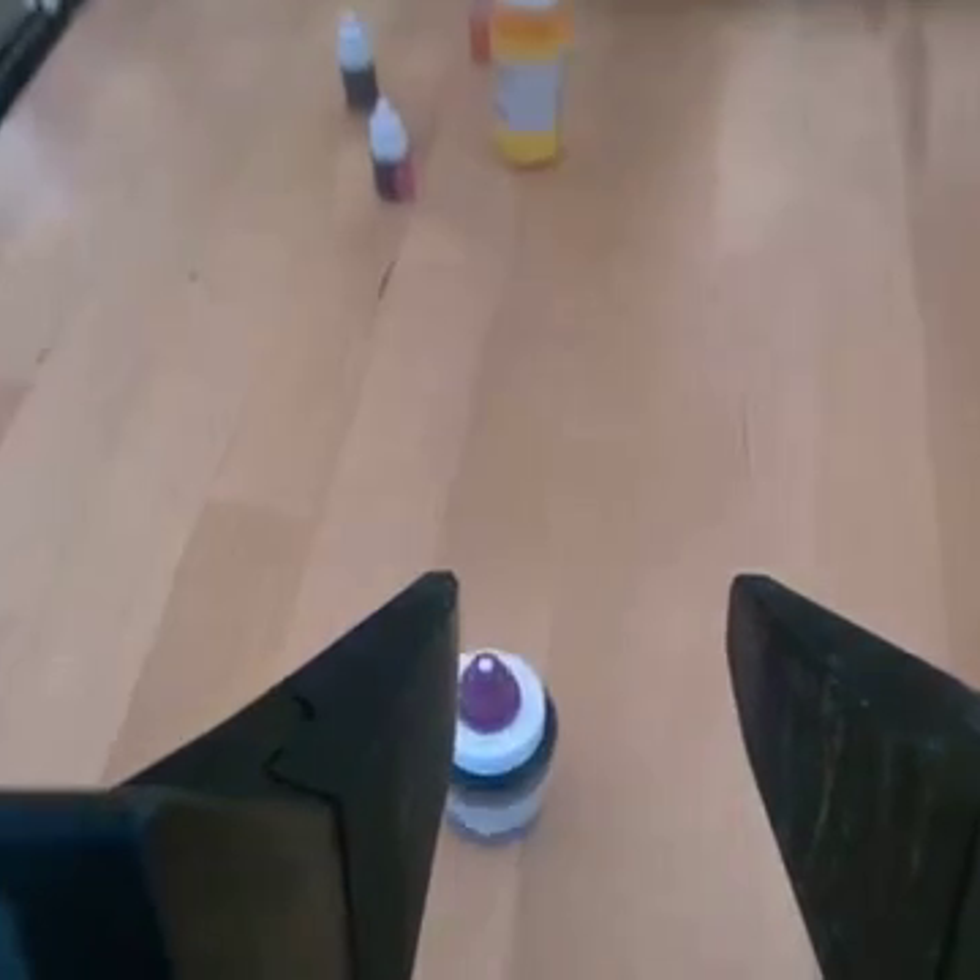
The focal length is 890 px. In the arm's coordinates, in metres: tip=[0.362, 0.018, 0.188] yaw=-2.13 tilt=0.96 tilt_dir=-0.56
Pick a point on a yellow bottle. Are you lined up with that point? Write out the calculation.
Yellow bottle: at (543, 53)
Going straight down, the gripper lands at: (548, 904)
Error right in the image ≈ 0.004 m
Error up in the image ≈ 0.324 m
Image right, in the arm's axes = (cos(yaw), sin(yaw)) = (cos(-2.13), sin(-2.13)) = (-0.531, -0.848)
Image up, in the arm's axes = (-sin(yaw), cos(yaw)) = (0.848, -0.531)
Move = error right × image right + error up × image up = 0.004 × (-0.531, -0.848) + 0.324 × (0.848, -0.531) = (0.273, -0.175) m
Goal = tip + move = (0.362, 0.018) + (0.273, -0.175) = (0.635, -0.157) m
Distance to move = √(0.273² + (-0.175)²) = 0.324 m
Lined up (within 0.02 m)? 0.324 ≥ 0.02, so no
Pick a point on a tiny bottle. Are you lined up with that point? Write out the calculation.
Tiny bottle: at (390, 148)
Going straight down, the gripper lands at: (548, 904)
Error right in the image ≈ -0.064 m
Error up in the image ≈ 0.304 m
Image right, in the arm's axes = (cos(yaw), sin(yaw)) = (cos(-2.13), sin(-2.13)) = (-0.531, -0.848)
Image up, in the arm's axes = (-sin(yaw), cos(yaw)) = (0.848, -0.531)
Move = error right × image right + error up × image up = -0.064 × (-0.531, -0.848) + 0.304 × (0.848, -0.531) = (0.292, -0.107) m
Goal = tip + move = (0.362, 0.018) + (0.292, -0.107) = (0.654, -0.089) m
Distance to move = √(0.292² + (-0.107)²) = 0.311 m
Lined up (within 0.02 m)? 0.311 ≥ 0.02, so no
